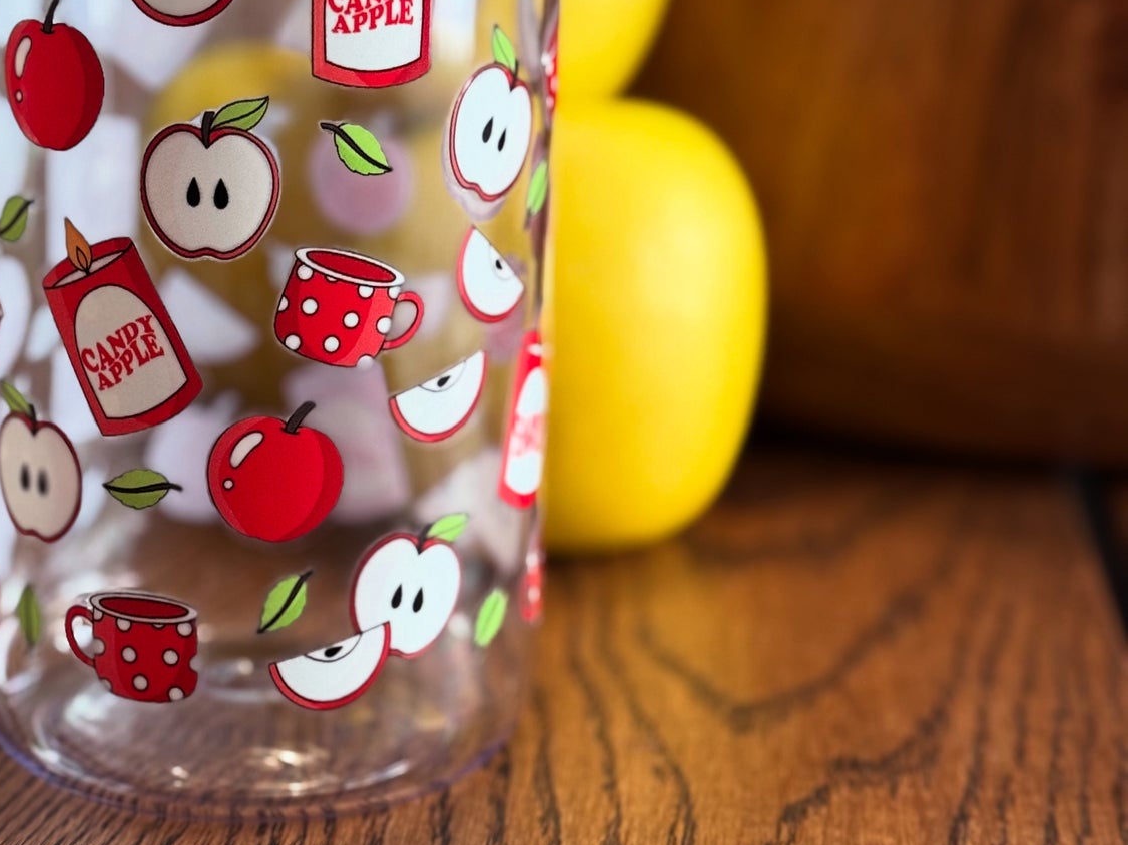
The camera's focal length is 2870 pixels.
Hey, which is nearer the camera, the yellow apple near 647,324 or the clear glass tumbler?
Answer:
clear glass tumbler
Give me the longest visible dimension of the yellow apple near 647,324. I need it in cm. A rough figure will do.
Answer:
6
